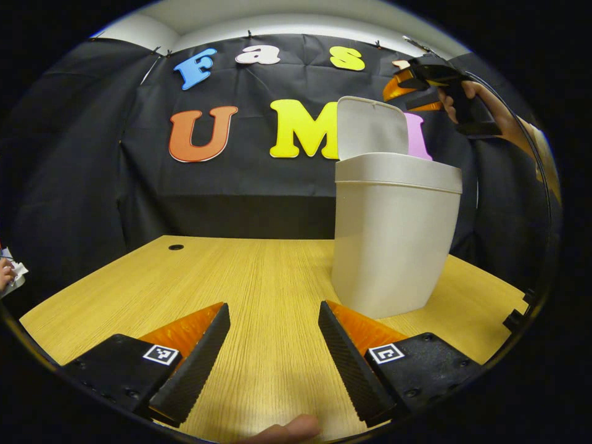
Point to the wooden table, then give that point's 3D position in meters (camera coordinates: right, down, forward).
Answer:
(229, 277), at (-0.146, 0.142, 0.404)

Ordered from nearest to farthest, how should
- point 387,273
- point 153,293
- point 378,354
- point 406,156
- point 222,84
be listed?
1. point 378,354
2. point 406,156
3. point 387,273
4. point 153,293
5. point 222,84

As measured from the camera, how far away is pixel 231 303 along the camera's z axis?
312 mm

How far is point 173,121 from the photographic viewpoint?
60.1cm

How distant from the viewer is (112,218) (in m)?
0.557

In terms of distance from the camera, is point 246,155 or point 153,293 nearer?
point 153,293

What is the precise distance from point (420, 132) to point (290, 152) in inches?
23.72

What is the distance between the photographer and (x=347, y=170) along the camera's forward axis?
300 mm

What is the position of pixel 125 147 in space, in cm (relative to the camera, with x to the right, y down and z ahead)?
(-72.9, -38.3, 55.4)

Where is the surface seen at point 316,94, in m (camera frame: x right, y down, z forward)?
(0.099, -0.601, 0.652)

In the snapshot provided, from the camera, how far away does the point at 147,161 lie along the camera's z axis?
1.962 feet

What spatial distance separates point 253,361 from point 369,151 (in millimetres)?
472

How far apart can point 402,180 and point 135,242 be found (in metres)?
0.942

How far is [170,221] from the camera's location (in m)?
0.664

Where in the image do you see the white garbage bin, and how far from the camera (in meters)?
(391, 237), 0.244 meters

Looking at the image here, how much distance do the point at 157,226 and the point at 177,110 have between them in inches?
22.79

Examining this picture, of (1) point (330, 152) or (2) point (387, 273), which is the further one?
(1) point (330, 152)

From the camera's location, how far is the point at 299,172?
68.2cm

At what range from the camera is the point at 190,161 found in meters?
0.635
